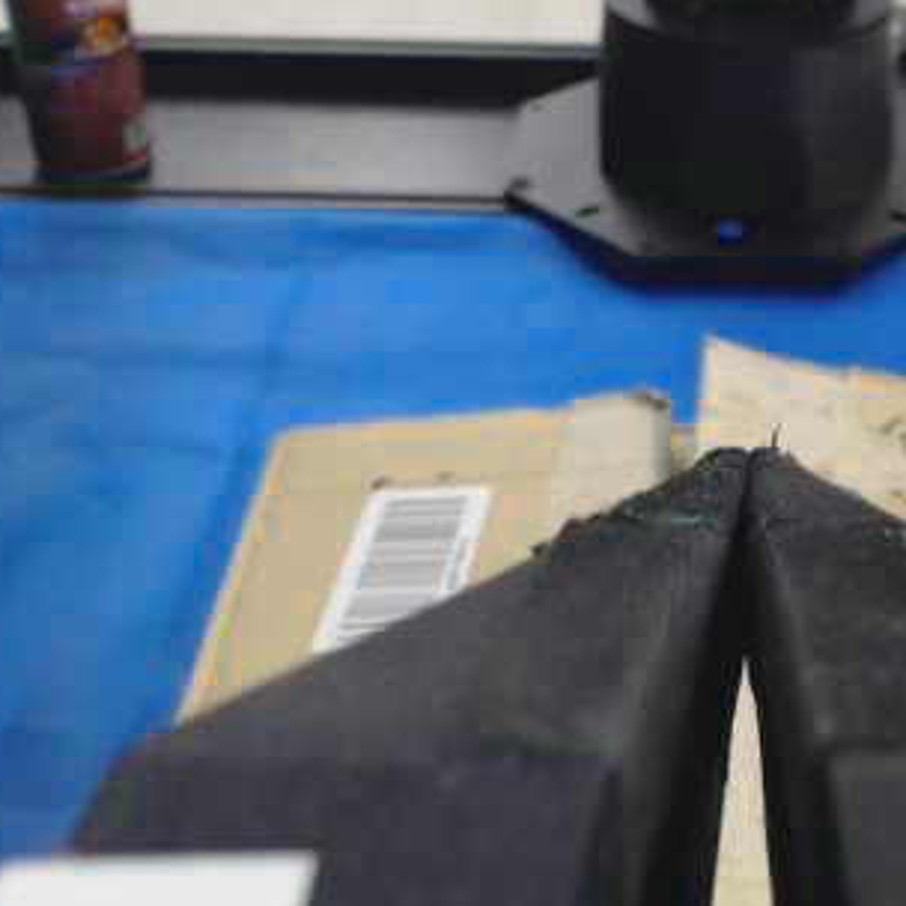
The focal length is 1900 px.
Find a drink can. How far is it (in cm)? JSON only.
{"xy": [73, 49], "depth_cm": 82.4}
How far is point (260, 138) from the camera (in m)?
0.881
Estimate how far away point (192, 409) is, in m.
0.672
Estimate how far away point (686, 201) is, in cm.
77.6
